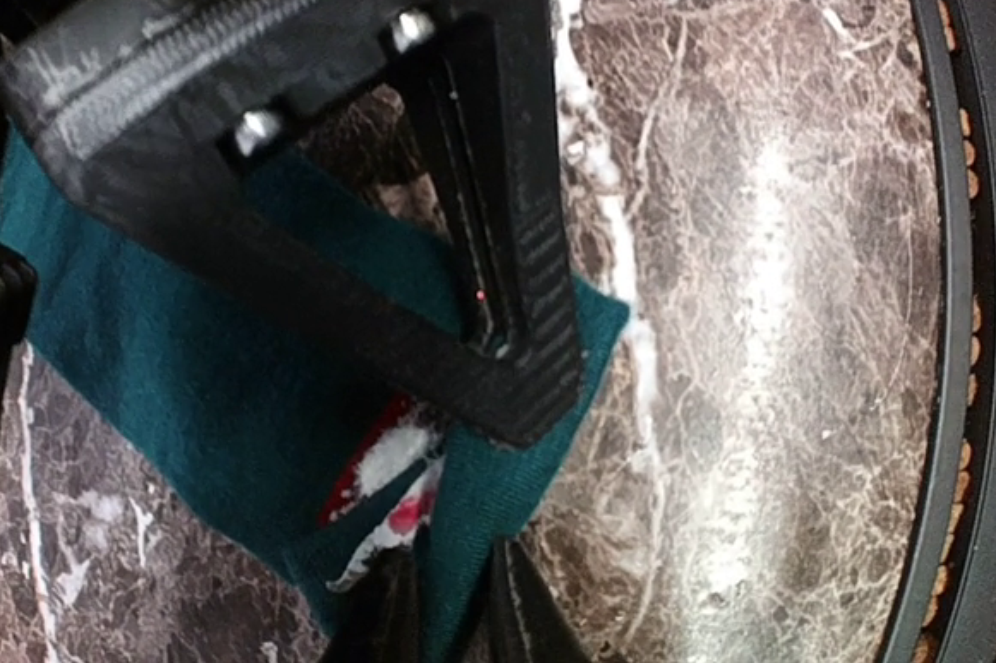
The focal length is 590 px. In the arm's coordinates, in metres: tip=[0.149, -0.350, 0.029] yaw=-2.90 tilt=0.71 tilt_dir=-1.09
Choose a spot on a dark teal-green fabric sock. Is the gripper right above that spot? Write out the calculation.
Dark teal-green fabric sock: pixel (252, 418)
Where the gripper would land: (456, 558)
Offset right in the picture ≈ -0.045 m
Offset up in the picture ≈ 0.025 m
Picture right, in the arm's axes = (cos(yaw), sin(yaw)) = (cos(-2.90), sin(-2.90)) = (-0.971, -0.239)
Picture up, in the arm's axes = (-sin(yaw), cos(yaw)) = (0.239, -0.971)
Move = offset right × picture right + offset up × picture up = -0.045 × (-0.971, -0.239) + 0.025 × (0.239, -0.971) = (0.050, -0.014) m
Target = tip + move = (0.149, -0.350) + (0.050, -0.014) = (0.199, -0.364) m
Length of the move = √(0.050² + (-0.014)²) = 0.052 m
Lined up (within 0.02 m)? 0.052 ≥ 0.02, so no
